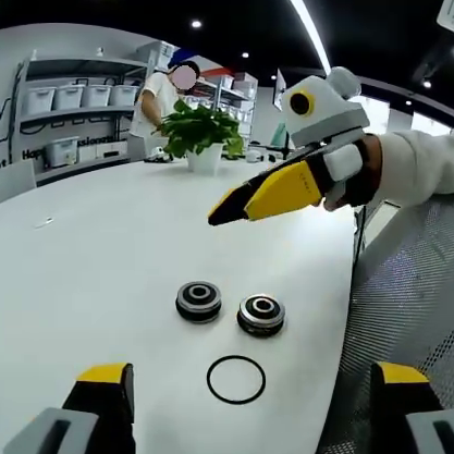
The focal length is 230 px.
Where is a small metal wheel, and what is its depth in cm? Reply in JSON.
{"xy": [198, 298], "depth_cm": 20.2}
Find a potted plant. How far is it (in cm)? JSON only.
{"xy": [201, 132], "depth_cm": 74.9}
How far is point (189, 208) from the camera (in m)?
0.467
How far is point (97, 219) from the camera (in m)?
0.374
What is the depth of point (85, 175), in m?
0.777
